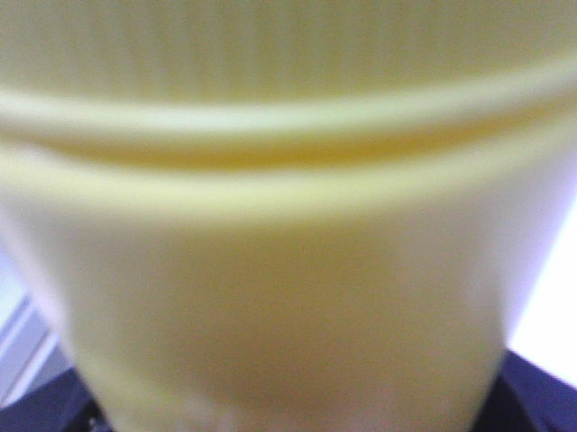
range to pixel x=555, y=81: 29 centimetres.
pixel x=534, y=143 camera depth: 28 centimetres.
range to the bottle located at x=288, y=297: 12 centimetres.
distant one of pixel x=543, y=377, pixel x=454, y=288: Pixel x=454, y=288.
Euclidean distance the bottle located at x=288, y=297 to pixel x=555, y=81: 26 centimetres.
